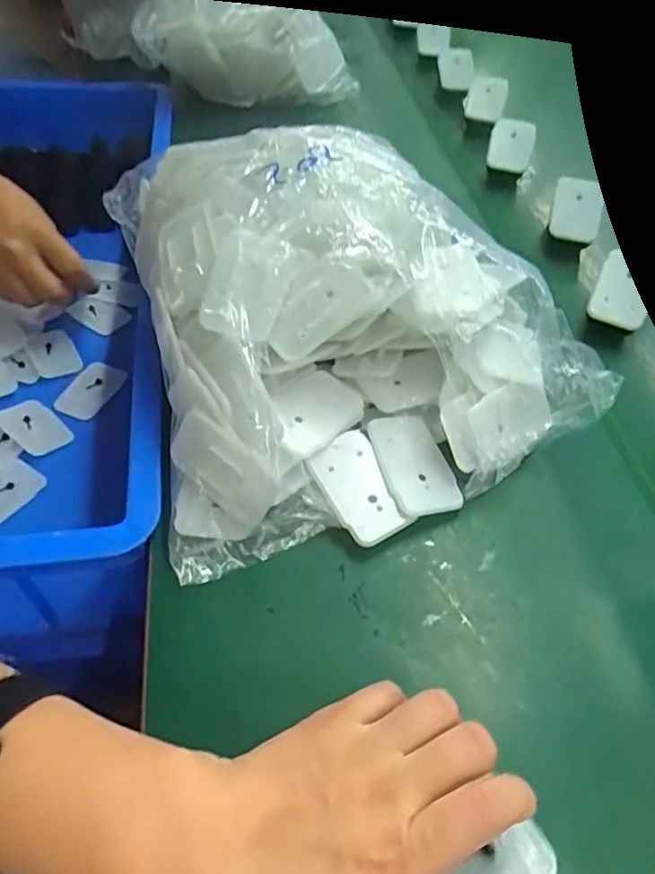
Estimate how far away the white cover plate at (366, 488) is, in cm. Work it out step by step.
Opposite edges: (332, 441), (389, 537)
Physical span ≈ 6.5 cm
Span in pixels = √((389 - 332)² + (537 - 441)²) = 112 px
Focal length ≈ 590 px
Distance = focal length · physical span / span in pixels = 590 · 6.5 / 112 = 34.2 cm
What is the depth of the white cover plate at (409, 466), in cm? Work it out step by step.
Opposite edges: (393, 416), (435, 514)
Physical span ≈ 6.3 cm
Span in pixels = √((435 - 393)² + (514 - 416)²) = 107 px
Distance = focal length · physical span / span in pixels = 590 · 6.3 / 107 = 34.7 cm
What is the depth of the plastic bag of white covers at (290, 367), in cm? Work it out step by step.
Opposite edges: (172, 458), (620, 376)
Physical span ≈ 29.6 cm
Span in pixels = √((620 - 172)² + (458 - 376)²) = 455 px
Distance = focal length · physical span / span in pixels = 590 · 29.6 / 455 = 38.4 cm
